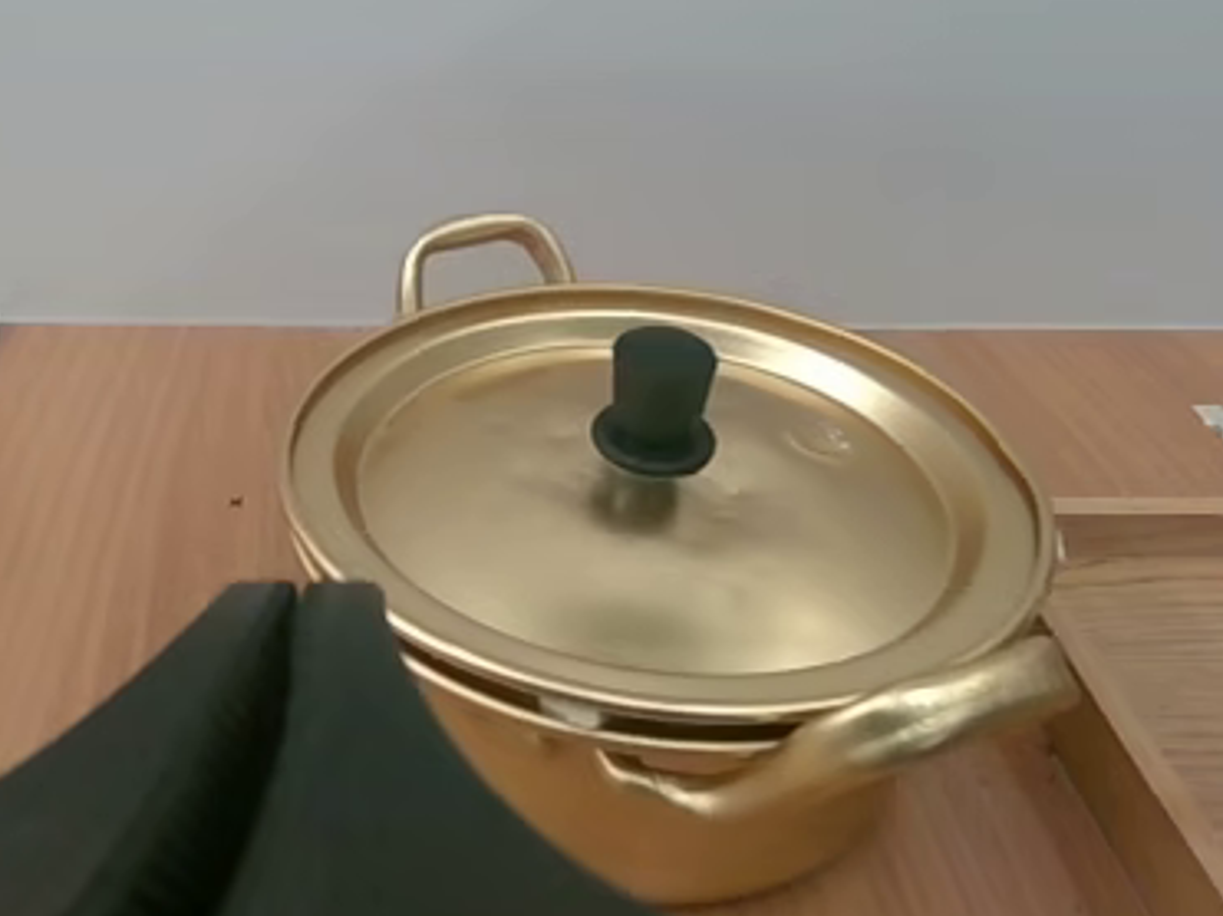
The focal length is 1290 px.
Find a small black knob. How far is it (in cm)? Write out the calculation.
Location: (651, 433)
Endpoints: (651, 476), (657, 328)
Apparent span = sqrt((657 - 651)^2 + (476 - 328)^2) = 148 px
Real span ≈ 3.3 cm
Distance from the camera = focal length * real span / apparent span = 1290 * 3.3 / 148 = 28.8 cm
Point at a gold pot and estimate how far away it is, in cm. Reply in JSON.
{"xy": [707, 565], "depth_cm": 26.0}
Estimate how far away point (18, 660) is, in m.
0.338
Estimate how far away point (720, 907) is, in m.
0.273
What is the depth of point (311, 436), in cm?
30.6
